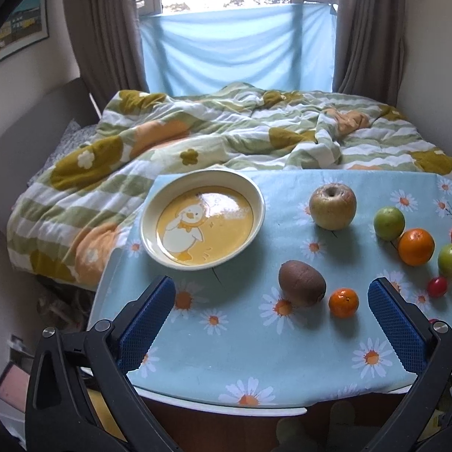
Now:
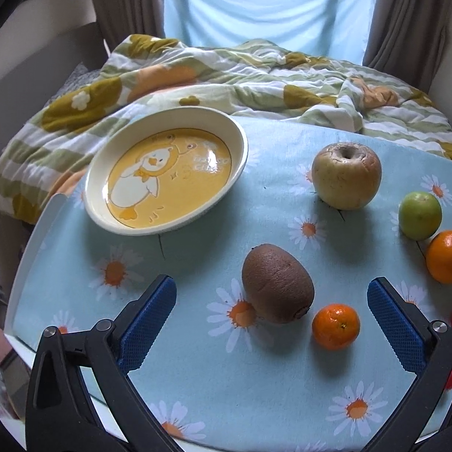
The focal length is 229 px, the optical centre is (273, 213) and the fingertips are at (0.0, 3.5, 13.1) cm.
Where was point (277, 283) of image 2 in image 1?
[303, 280]
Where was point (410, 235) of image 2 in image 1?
[385, 238]
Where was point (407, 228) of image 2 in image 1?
[381, 233]
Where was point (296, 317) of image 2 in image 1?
[317, 300]
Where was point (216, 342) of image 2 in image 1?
[269, 329]
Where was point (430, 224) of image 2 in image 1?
[396, 228]
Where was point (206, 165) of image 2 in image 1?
[234, 214]
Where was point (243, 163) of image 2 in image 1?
[263, 210]
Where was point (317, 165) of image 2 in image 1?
[313, 204]
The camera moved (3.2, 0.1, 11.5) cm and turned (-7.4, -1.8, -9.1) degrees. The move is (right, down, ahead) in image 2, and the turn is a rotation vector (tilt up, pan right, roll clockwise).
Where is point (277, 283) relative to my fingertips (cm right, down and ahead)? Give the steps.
Match in image 1: (303, 280)
Lens distortion: small
Without the rotation = (303, 280) rotated by (7.4, 1.8, 9.1) degrees = (301, 254)
Parallax in y = 254 - 283 = -29 px
Pixels from centre = 254 - 213 = 41 px
Depth = (focal length × move down - pixels from centre × move ahead) / parallax = (229 × 0.1 - 41 × 11.5) / (-29) = (22.9 - 471.5) / (-29) = -448.6 / (-29) = 15.5 cm
Right of the camera ≈ 0.3 cm
Down from the camera ≈ 4.9 cm
From the fingertips = (right, down, depth) - fingertips = (0.3, 4.9, 15.5) - (0.0, 3.5, 13.1) = (0.3, 1.4, 2.4) cm
Is that point where the fingertips would close? no
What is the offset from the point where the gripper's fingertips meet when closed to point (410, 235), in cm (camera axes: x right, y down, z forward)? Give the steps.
Match in image 1: (385, 238)
Lens distortion: too large to triangulate
Estimated depth ≈ 22.7 cm
Right of the camera ≈ 15.7 cm
Down from the camera ≈ 2.5 cm
From the fingertips = (right, down, depth) - fingertips = (15.7, 2.5, 22.7) - (0.0, 3.5, 13.1) = (15.7, -1.0, 9.6) cm
Is that point where the fingertips would close? no
